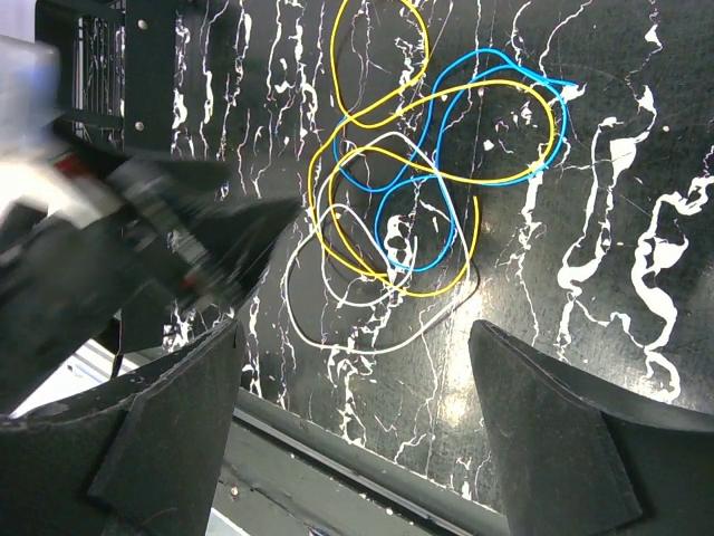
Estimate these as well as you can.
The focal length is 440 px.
Please tell me whether pixel [154, 334] or pixel [317, 434] is farther from the camera. Answer: Pixel [154, 334].
Could you estimate how far pixel [173, 259] is from the camera? Round it. Answer: 22 cm.
what is distance of pixel [225, 209] to the camera
Round it. Answer: 24 cm.
What's the front-to-back distance from pixel [462, 364] to pixel [134, 318], relative to the camera? Round it. Answer: 16 cm.
Quick one: depth of pixel [433, 63]? Round it. Answer: 31 cm.
